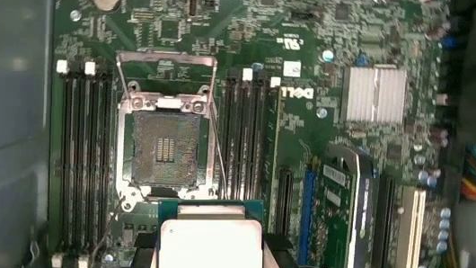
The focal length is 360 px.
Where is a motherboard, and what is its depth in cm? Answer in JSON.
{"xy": [203, 85], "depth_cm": 27.8}
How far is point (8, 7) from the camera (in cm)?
20.6
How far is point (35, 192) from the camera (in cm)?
27.1
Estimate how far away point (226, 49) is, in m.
0.28
